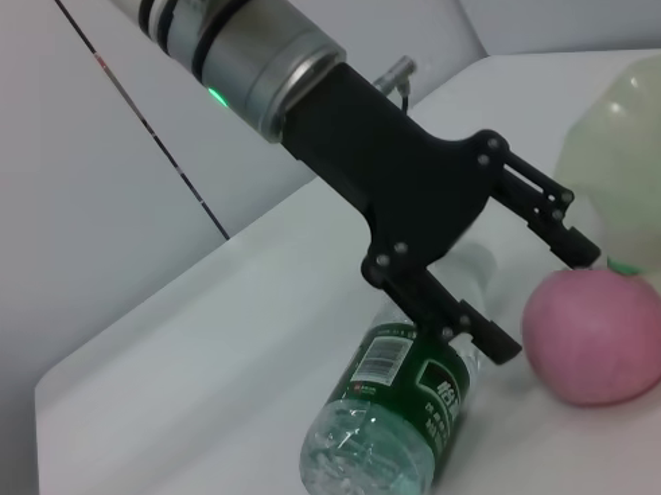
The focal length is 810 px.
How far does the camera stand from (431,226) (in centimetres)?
34.9

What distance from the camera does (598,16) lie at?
0.716 meters

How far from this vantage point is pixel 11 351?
32.51 inches

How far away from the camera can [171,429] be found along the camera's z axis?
571 millimetres

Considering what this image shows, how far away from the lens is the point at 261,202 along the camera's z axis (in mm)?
893

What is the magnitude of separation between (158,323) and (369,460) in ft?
1.492

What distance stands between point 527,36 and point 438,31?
110mm

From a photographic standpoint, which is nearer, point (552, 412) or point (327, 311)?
point (552, 412)

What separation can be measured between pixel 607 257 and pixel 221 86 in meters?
0.216

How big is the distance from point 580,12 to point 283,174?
0.343m

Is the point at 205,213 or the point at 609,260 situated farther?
the point at 205,213

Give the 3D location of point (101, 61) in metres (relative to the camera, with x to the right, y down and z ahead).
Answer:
(-0.223, -0.182, 0.801)

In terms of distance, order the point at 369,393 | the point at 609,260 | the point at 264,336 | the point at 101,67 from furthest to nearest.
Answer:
the point at 101,67 → the point at 264,336 → the point at 609,260 → the point at 369,393

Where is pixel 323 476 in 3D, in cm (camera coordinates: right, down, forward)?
(-0.3, 10.1, 35.8)

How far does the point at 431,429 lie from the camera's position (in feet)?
1.185

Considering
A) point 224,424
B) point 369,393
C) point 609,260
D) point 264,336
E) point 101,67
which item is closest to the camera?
point 369,393

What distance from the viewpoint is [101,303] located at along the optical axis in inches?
33.39

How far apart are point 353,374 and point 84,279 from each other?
0.526 m

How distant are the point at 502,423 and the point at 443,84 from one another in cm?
57.8

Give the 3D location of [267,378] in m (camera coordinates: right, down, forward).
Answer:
(-0.043, 0.090, 0.557)

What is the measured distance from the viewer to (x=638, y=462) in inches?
12.94

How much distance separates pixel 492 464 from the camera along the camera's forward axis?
0.371 m

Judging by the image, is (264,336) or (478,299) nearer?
(478,299)
